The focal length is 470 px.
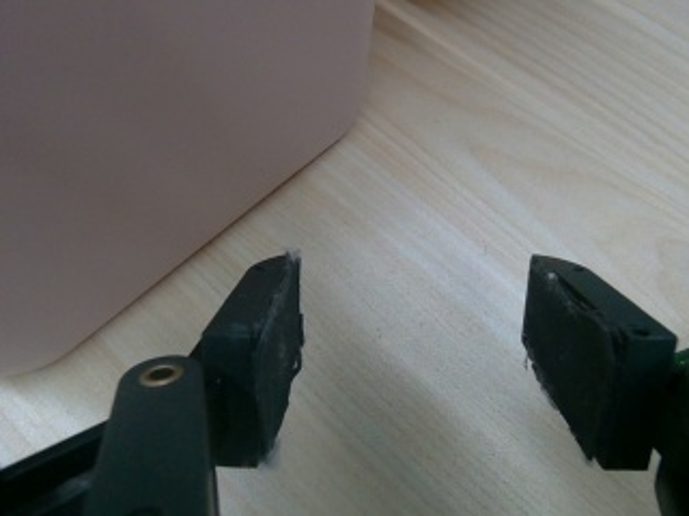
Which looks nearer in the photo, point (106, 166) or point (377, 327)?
point (106, 166)

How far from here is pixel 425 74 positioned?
7.49 inches

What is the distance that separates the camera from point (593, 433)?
0.073 m

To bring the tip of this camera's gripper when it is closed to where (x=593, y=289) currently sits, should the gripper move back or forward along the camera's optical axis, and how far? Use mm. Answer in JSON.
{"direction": "back", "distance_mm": 32}

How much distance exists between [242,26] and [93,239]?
6.1 cm

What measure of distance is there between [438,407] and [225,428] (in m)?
0.078

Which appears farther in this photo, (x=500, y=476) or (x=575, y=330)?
(x=500, y=476)

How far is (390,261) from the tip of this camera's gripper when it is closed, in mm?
42

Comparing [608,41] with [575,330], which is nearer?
[575,330]

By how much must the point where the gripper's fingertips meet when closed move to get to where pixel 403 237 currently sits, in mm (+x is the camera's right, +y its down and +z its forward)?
(5, -13, 46)

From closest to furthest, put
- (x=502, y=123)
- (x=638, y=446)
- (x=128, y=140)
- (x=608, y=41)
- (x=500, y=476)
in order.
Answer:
(x=638, y=446) → (x=128, y=140) → (x=500, y=476) → (x=502, y=123) → (x=608, y=41)

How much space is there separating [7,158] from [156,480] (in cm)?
6.8

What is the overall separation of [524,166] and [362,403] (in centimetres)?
10.5

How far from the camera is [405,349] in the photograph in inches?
5.55

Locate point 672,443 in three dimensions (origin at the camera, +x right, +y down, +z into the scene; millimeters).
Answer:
(48, 27, 65)

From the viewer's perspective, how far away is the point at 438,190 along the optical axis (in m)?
0.166

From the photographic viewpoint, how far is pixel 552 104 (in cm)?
18.6

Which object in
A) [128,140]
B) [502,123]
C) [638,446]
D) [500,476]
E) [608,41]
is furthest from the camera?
[608,41]

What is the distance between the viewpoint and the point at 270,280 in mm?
89

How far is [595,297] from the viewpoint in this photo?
0.253 feet

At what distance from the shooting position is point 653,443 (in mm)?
69

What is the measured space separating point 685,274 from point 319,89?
0.138 meters

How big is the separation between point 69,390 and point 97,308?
25 mm

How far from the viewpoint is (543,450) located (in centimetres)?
12.9

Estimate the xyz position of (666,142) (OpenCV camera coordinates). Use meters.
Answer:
(0.129, -0.046, 0.179)

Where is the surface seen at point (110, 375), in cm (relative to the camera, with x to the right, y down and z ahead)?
(-6.6, 3.3, 13.6)

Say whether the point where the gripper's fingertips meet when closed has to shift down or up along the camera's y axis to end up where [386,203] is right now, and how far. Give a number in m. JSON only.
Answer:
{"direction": "up", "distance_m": 0.026}
